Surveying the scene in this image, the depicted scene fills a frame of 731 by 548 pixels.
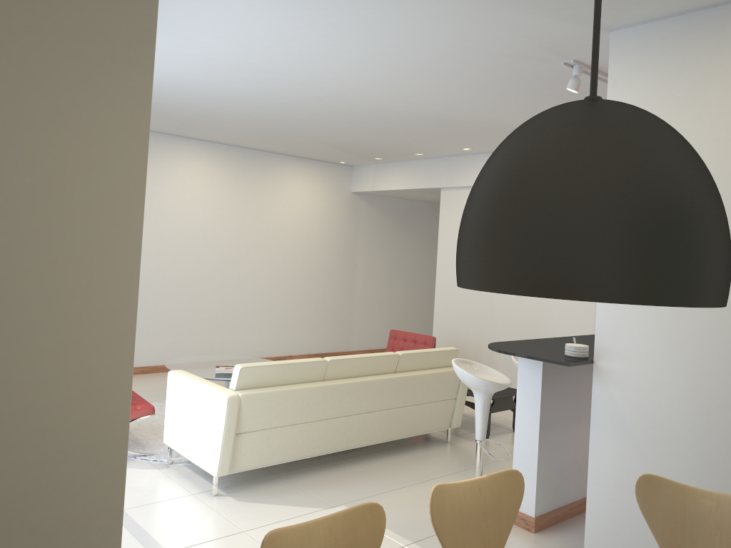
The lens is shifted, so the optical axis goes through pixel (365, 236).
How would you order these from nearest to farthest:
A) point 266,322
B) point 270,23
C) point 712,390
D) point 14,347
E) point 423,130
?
point 14,347
point 712,390
point 270,23
point 423,130
point 266,322

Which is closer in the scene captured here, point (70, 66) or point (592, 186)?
point (592, 186)

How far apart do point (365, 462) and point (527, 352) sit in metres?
2.10

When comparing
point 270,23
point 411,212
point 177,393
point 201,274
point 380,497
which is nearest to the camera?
point 270,23

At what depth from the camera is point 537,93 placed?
17.5ft

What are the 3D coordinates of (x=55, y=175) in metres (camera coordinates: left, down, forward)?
(1.05, -0.21, 2.15)

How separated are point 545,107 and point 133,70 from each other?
4319 millimetres

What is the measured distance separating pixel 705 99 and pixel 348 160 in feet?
22.5

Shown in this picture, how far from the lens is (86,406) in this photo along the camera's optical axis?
2232 mm

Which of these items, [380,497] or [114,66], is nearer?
[114,66]

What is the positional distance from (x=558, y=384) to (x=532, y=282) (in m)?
3.35

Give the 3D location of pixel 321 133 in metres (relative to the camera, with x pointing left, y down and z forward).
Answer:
(0.54, -1.27, 7.73)

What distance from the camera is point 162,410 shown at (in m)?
6.53

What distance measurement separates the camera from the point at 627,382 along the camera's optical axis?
3591 mm

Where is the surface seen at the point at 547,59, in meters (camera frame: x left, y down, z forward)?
(-1.27, -1.24, 4.43)

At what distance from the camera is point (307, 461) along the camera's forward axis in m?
5.27

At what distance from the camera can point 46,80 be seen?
6.97 feet

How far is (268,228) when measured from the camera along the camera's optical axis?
9.50 metres

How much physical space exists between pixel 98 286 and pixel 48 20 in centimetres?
92

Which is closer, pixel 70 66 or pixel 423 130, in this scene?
pixel 70 66

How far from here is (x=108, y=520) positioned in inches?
90.2

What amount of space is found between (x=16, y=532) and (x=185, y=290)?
22.0ft

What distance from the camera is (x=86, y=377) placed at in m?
2.23
